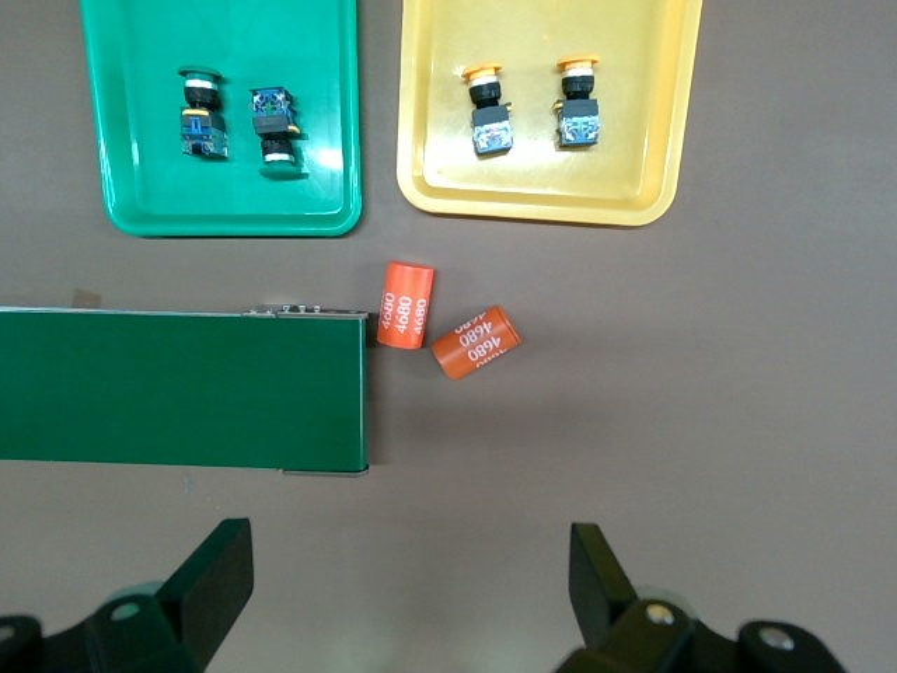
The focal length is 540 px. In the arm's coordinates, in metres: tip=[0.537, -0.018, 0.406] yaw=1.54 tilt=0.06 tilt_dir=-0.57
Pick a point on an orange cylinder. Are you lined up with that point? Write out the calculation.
Orange cylinder: at (487, 335)
Going straight down, the gripper lands at: (448, 336)
Gap right in the image ≈ 0.038 m
Gap up in the image ≈ 0.001 m
Image right, in the arm's axes = (cos(yaw), sin(yaw)) = (cos(1.54), sin(1.54)) = (0.031, 1.000)
Image up, in the arm's axes = (-sin(yaw), cos(yaw)) = (-1.000, 0.031)
Move = gap right · image right + gap up · image up = 0.038 · (0.031, 1.000) + 0.001 · (-1.000, 0.031) = (0.000, 0.038) m
Target = tip + move = (0.537, -0.018) + (0.000, 0.038) = (0.537, 0.020) m
Length of the move = √(0.000² + 0.038²) = 0.038 m
Lined up (within 0.02 m)? 0.038 ≥ 0.02, so no
